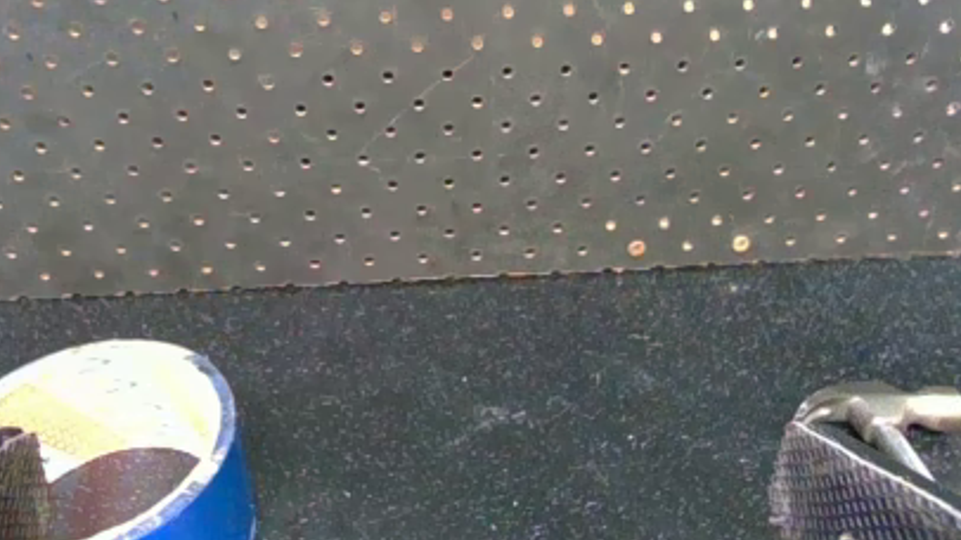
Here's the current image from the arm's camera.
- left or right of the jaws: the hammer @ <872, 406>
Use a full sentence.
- To reach the hammer @ <872, 406>, the hand has to go right.
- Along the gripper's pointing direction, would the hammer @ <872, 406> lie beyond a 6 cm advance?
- Yes
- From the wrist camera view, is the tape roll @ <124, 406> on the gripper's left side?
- Yes
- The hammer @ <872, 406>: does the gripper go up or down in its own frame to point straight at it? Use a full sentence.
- To aim directly at the hammer @ <872, 406>, the end effector must shift, in its own frame, down.
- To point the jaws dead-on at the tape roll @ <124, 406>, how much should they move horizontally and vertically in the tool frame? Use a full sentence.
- To center the tape roll @ <124, 406> on the tool axis, the gripper moves 0.110 m left and 0.128 m down.
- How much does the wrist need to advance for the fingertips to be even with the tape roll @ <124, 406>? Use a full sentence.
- The forward distance from the fingertips along the tool axis to the tape roll @ <124, 406> is 0.141 m.
